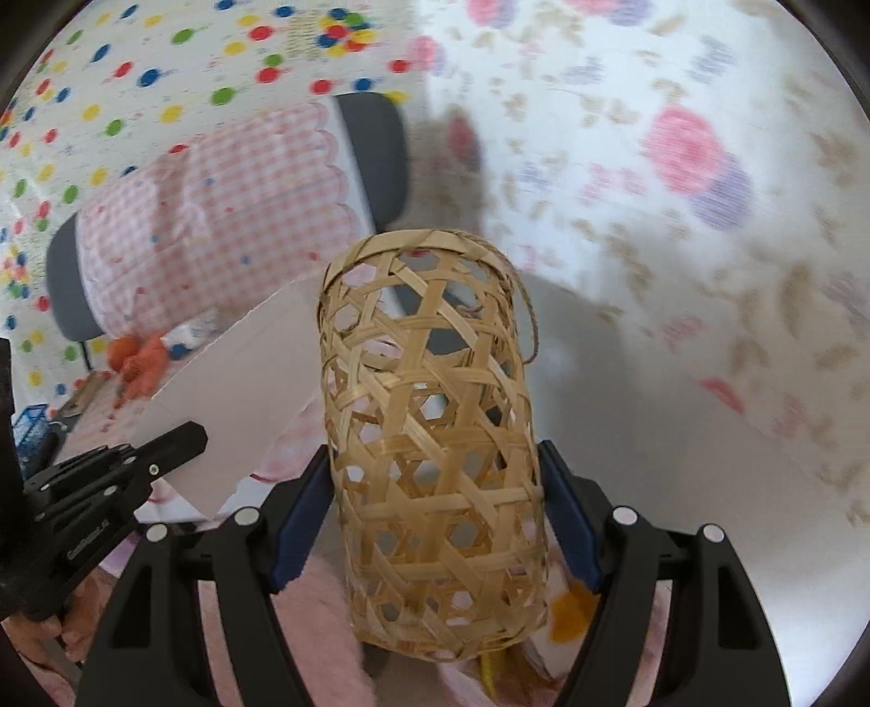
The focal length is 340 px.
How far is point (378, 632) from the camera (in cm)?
7.8
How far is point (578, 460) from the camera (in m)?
0.641
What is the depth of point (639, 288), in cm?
38.3
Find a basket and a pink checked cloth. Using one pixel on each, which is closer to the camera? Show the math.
Basket: at (439, 494), depth: about 8.4 cm
Pink checked cloth: at (237, 214), depth: about 43.4 cm
Depths: 8.4 < 43.4
Answer: basket
